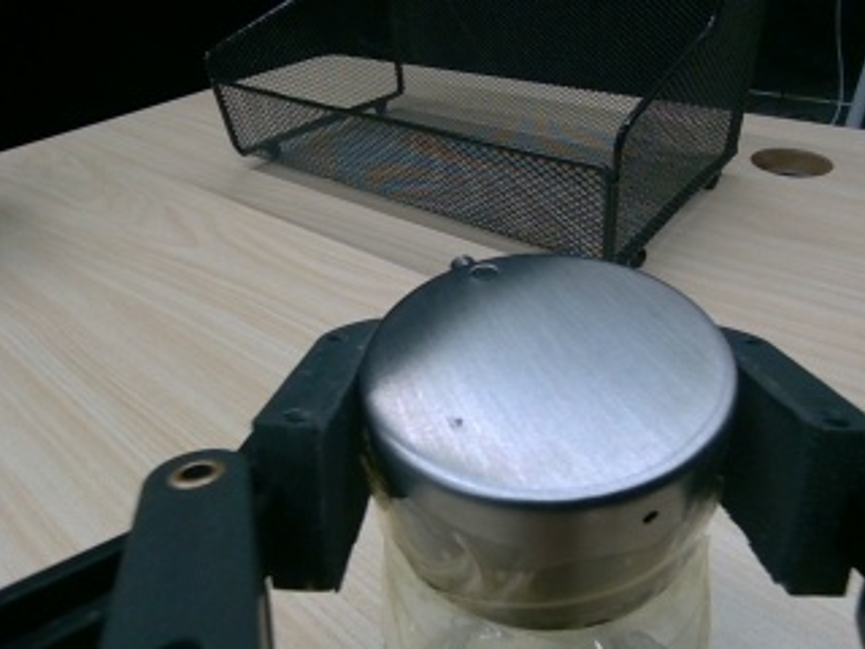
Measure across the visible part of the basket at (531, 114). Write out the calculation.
True span ≈ 33.7 cm
Edges: (228, 131), (739, 131)
Span in the image = 739 - 228 = 511 px
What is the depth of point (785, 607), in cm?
15.6
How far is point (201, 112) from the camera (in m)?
0.54
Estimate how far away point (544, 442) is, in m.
0.07
